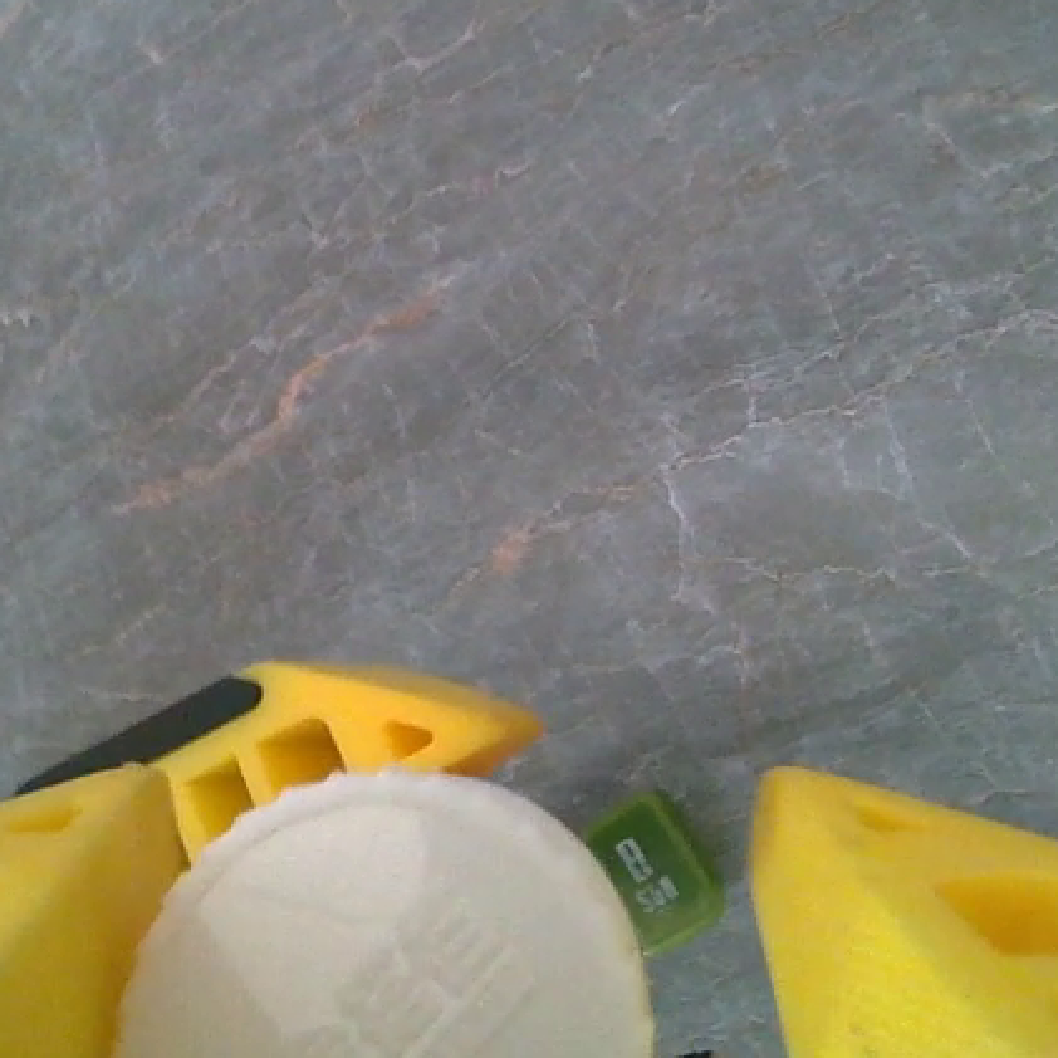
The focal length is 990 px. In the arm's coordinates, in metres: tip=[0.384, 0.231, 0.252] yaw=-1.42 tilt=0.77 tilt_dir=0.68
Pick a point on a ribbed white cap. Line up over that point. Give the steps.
Ribbed white cap: at (390, 921)
Where the gripper would land: (466, 816)
Offset right in the picture: about 0.000 m
Offset up in the picture: about -0.006 m
Picture right, in the arm's axes = (cos(yaw), sin(yaw)) = (cos(-1.42), sin(-1.42)) = (0.150, -0.989)
Picture up, in the arm's axes = (-sin(yaw), cos(yaw)) = (0.989, 0.150)
Move = offset right * picture right + offset up * picture up = 0.000 * (0.150, -0.989) + (-0.006) * (0.989, 0.150) = (-0.006, -0.001) m
New position = tip + move = (0.384, 0.231) + (-0.006, -0.001) = (0.378, 0.230) m
Length of the move = sqrt((-0.006)^2 + (-0.001)^2) = 0.006 m
Lined up before the move (within 0.02 m)? 0.006 < 0.02, so yes
